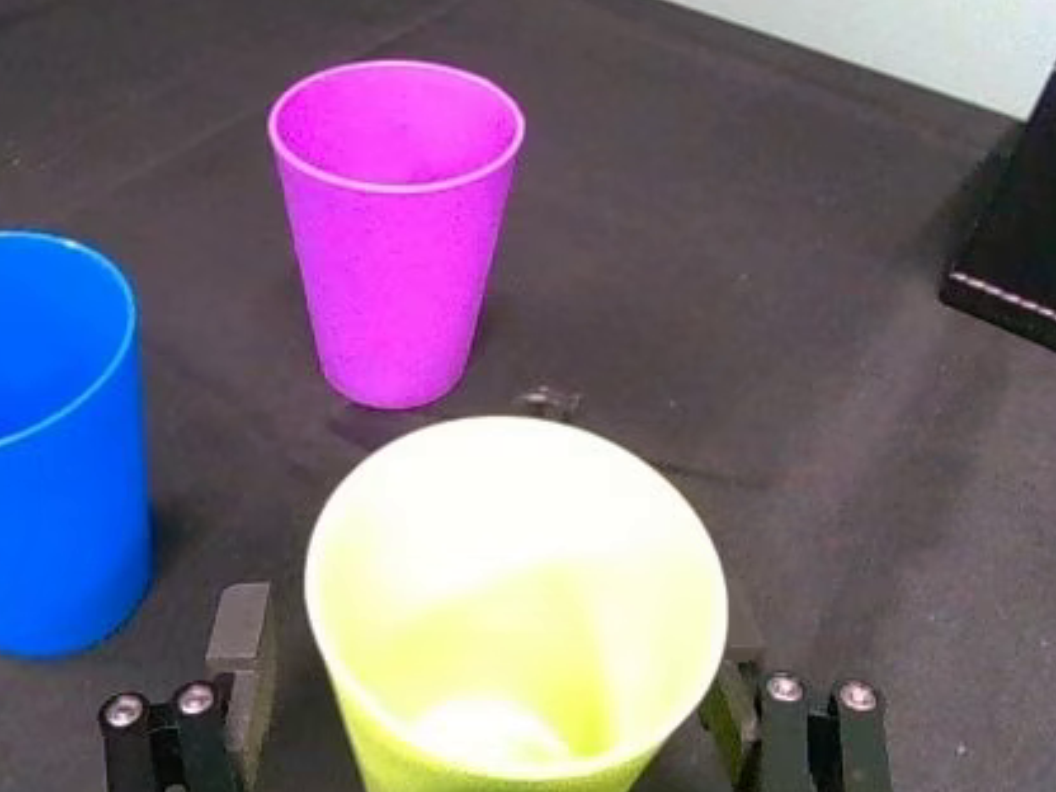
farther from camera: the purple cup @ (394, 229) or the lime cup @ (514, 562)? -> The purple cup
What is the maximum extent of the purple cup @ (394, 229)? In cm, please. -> About 9.4cm
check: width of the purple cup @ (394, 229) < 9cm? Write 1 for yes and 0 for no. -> 1
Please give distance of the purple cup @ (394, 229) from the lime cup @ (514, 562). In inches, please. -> About 3.4in
